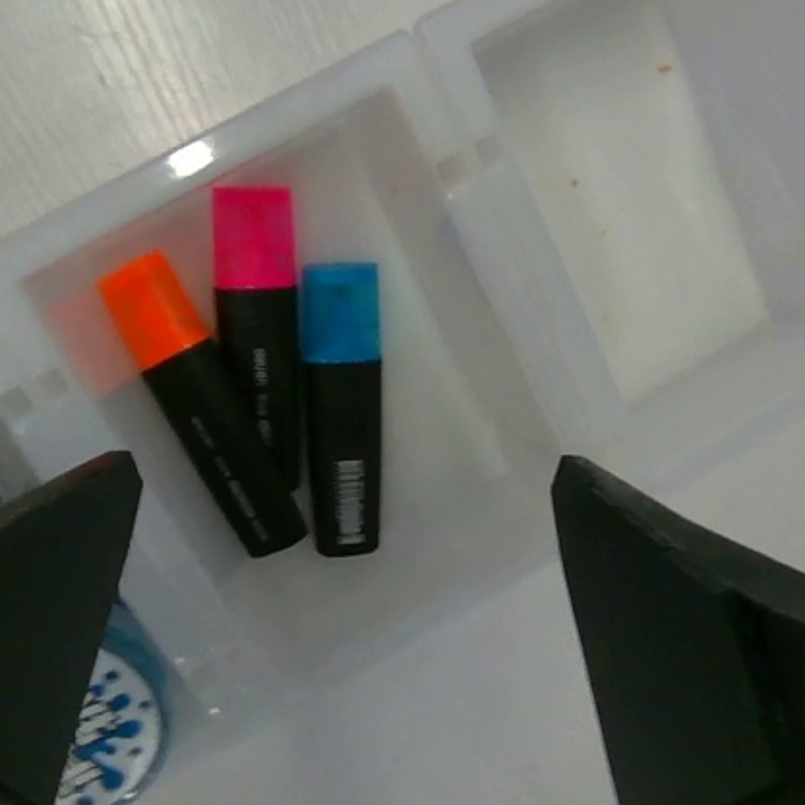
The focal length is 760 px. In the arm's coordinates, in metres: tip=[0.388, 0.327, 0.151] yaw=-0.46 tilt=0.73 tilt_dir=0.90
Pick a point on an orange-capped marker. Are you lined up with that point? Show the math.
Orange-capped marker: pixel (163, 329)
Spot straight below the gripper: (295, 378)
Error right in the picture ≈ -0.042 m
Error up in the picture ≈ 0.018 m
Picture right, in the arm's axes = (cos(yaw), sin(yaw)) = (cos(-0.46), sin(-0.46)) = (0.896, -0.444)
Picture up, in the arm's axes = (-sin(yaw), cos(yaw)) = (0.444, 0.896)
Move = error right * picture right + error up * picture up = -0.042 * (0.896, -0.444) + 0.018 * (0.444, 0.896) = (-0.030, 0.035) m
Target = tip + move = (0.388, 0.327) + (-0.030, 0.035) = (0.358, 0.362) m
Distance to move = sqrt((-0.030)^2 + 0.035^2) = 0.046 m
Lined up (within 0.02 m)? 0.046 >= 0.02, so no
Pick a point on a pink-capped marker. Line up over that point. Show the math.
Pink-capped marker: pixel (252, 215)
Spot straight below the gripper: (295, 378)
Error right in the picture ≈ -0.013 m
Error up in the picture ≈ 0.054 m
Picture right, in the arm's axes = (cos(yaw), sin(yaw)) = (cos(-0.46), sin(-0.46)) = (0.896, -0.444)
Picture up, in the arm's axes = (-sin(yaw), cos(yaw)) = (0.444, 0.896)
Move = error right * picture right + error up * picture up = -0.013 * (0.896, -0.444) + 0.054 * (0.444, 0.896) = (0.012, 0.054) m
Target = tip + move = (0.388, 0.327) + (0.012, 0.054) = (0.400, 0.381) m
Distance to move = sqrt(0.012^2 + 0.054^2) = 0.055 m
Already lined up (within 0.02 m)? 0.055 >= 0.02, so no
